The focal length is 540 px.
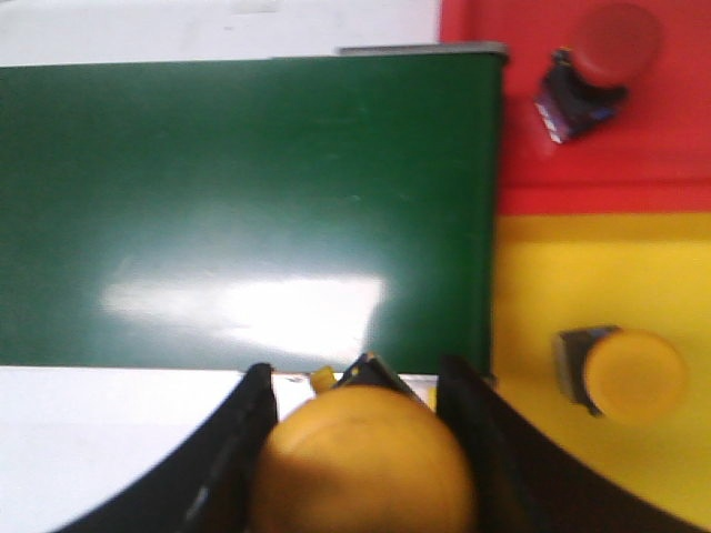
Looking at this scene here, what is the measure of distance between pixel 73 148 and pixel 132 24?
12.5 cm

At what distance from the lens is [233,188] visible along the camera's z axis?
256mm

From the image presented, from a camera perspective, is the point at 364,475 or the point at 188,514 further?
the point at 364,475

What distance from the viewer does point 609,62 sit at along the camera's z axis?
9.24 inches

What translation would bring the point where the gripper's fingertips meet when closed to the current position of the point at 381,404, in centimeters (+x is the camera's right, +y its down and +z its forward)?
(0.3, -0.6, -2.3)

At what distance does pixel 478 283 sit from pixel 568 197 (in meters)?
0.074

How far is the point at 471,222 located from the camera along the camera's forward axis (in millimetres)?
241

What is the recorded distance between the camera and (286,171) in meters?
0.254

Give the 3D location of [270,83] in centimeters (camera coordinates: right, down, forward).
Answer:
(-4.2, -8.1, 25.9)

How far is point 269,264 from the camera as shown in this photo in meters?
0.250

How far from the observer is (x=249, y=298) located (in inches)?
9.81

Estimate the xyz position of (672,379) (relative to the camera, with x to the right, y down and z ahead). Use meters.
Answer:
(0.124, 0.049, 0.217)

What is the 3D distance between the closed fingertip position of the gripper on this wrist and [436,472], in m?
0.030

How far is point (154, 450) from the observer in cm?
31.9

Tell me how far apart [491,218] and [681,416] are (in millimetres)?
151

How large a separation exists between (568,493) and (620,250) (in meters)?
0.257

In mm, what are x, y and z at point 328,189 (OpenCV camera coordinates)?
(-14, -30, 250)

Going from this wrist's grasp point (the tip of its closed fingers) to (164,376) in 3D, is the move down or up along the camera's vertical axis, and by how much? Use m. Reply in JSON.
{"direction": "down", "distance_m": 0.041}

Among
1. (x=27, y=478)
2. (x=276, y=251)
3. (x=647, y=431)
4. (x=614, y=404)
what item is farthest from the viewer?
(x=27, y=478)

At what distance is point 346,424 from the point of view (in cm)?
9.1

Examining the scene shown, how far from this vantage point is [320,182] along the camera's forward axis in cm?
25.1

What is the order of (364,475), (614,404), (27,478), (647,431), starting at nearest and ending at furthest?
(364,475) → (614,404) → (647,431) → (27,478)

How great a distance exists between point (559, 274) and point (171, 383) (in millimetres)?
231

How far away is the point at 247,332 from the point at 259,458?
15.8cm

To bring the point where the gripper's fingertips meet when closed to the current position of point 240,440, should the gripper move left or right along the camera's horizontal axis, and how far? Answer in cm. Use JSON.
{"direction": "left", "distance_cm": 1.9}

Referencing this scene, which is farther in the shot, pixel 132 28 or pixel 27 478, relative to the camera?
pixel 132 28

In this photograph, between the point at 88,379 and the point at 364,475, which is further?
the point at 88,379
